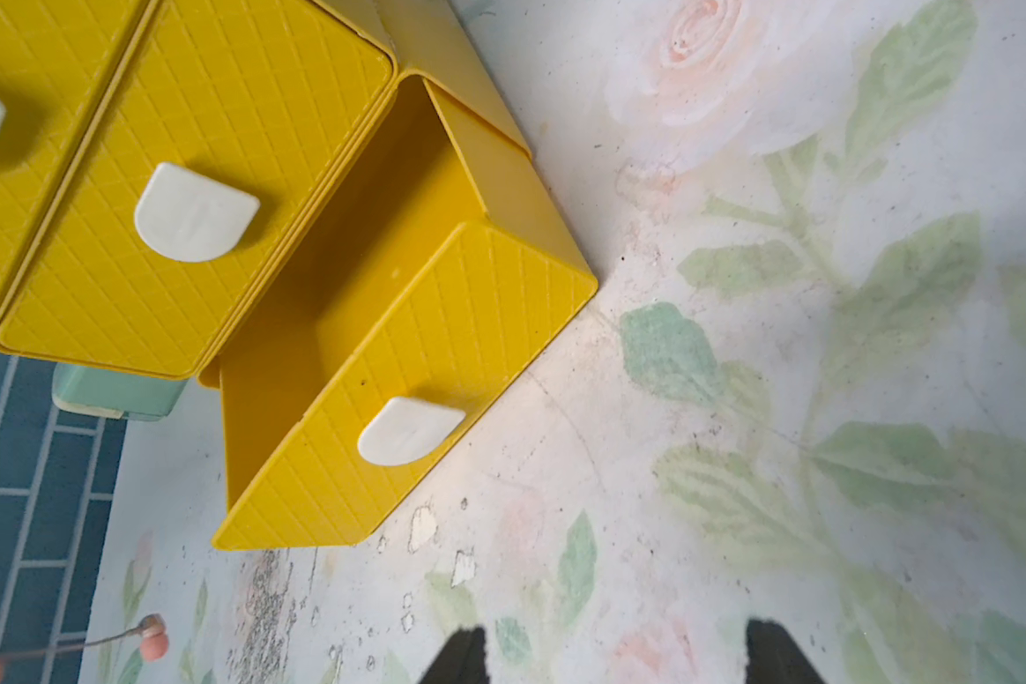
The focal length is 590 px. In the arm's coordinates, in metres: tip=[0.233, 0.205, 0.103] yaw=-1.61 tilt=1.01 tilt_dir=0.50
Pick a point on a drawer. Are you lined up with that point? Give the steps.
Drawer: at (435, 278)
Where the gripper would land if lowered vertically: (820, 607)
Error right in the picture ≈ -0.092 m
Error up in the picture ≈ 0.092 m
Picture right, in the arm's axes = (cos(yaw), sin(yaw)) = (cos(-1.61), sin(-1.61)) = (-0.039, -0.999)
Picture up, in the arm's axes = (-sin(yaw), cos(yaw)) = (0.999, -0.039)
Move = error right × picture right + error up × picture up = -0.092 × (-0.039, -0.999) + 0.092 × (0.999, -0.039) = (0.095, 0.088) m
Goal = tip + move = (0.233, 0.205) + (0.095, 0.088) = (0.328, 0.293) m
Distance to move = √(0.095² + 0.088²) = 0.129 m
Lined up (within 0.02 m)? 0.129 ≥ 0.02, so no
